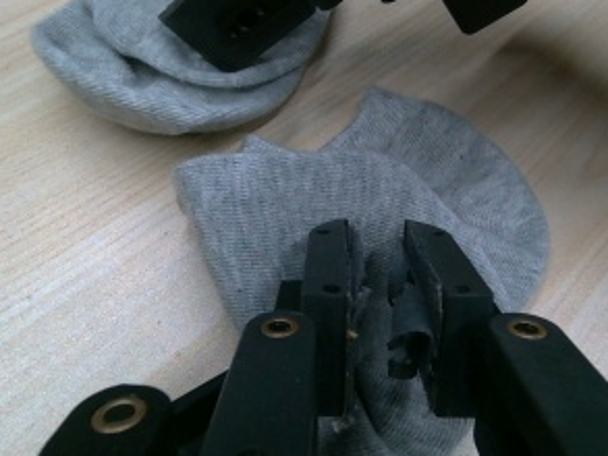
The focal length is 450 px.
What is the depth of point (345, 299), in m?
0.071
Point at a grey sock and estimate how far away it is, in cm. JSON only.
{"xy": [123, 63], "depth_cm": 12.6}
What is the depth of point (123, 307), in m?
0.108
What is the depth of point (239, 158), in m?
0.090
